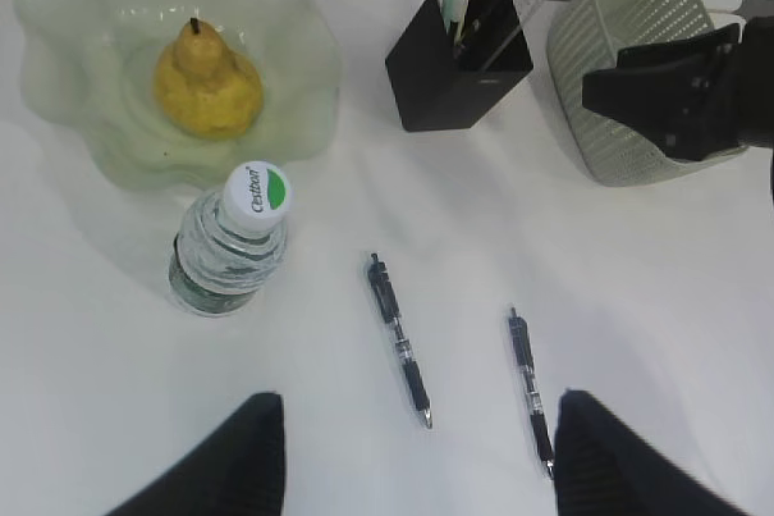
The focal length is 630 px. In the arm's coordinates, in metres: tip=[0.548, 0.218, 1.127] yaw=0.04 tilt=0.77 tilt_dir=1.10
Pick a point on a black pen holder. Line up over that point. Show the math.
Black pen holder: at (442, 92)
Spot straight below the gripper: (192, 449)
Offset right in the picture ≈ 0.156 m
Offset up in the picture ≈ 0.279 m
Picture right, in the arm's axes = (cos(yaw), sin(yaw)) = (cos(0.04), sin(0.04)) = (0.999, 0.040)
Picture up, in the arm's axes = (-sin(yaw), cos(yaw)) = (-0.040, 0.999)
Move = offset right × picture right + offset up × picture up = 0.156 × (0.999, 0.040) + 0.279 × (-0.040, 0.999) = (0.145, 0.285) m
Goal = tip + move = (0.548, 0.218) + (0.145, 0.285) = (0.693, 0.503) m
Length of the move = √(0.145² + 0.285²) = 0.320 m
Lined up already (within 0.02 m)? 0.320 ≥ 0.02, so no
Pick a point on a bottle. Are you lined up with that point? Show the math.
Bottle: at (232, 240)
Spot straight below the gripper: (192, 449)
Offset right in the picture ≈ -0.009 m, after correcting for the viewing angle (in raw pixels, the point is right of the landing spot)
Offset up in the picture ≈ 0.103 m
Picture right, in the arm's axes = (cos(yaw), sin(yaw)) = (cos(0.04), sin(0.04)) = (0.999, 0.040)
Picture up, in the arm's axes = (-sin(yaw), cos(yaw)) = (-0.040, 0.999)
Move = offset right × picture right + offset up × picture up = -0.009 × (0.999, 0.040) + 0.103 × (-0.040, 0.999) = (-0.013, 0.103) m
Goal = tip + move = (0.548, 0.218) + (-0.013, 0.103) = (0.535, 0.321) m
Length of the move = √((-0.013)² + 0.103²) = 0.104 m
Lined up (within 0.02 m)? 0.104 ≥ 0.02, so no
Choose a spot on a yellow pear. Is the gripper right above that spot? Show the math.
Yellow pear: at (209, 90)
Spot straight below the gripper: (192, 449)
Offset right in the picture ≈ -0.020 m, after correcting for the viewing angle (in raw pixels, the point is right of the landing spot)
Offset up in the picture ≈ 0.238 m
Picture right, in the arm's axes = (cos(yaw), sin(yaw)) = (cos(0.04), sin(0.04)) = (0.999, 0.040)
Picture up, in the arm's axes = (-sin(yaw), cos(yaw)) = (-0.040, 0.999)
Move = offset right × picture right + offset up × picture up = -0.020 × (0.999, 0.040) + 0.238 × (-0.040, 0.999) = (-0.029, 0.237) m
Goal = tip + move = (0.548, 0.218) + (-0.029, 0.237) = (0.519, 0.455) m
Length of the move = √((-0.029)² + 0.237²) = 0.239 m
Lined up (within 0.02 m)? 0.239 ≥ 0.02, so no
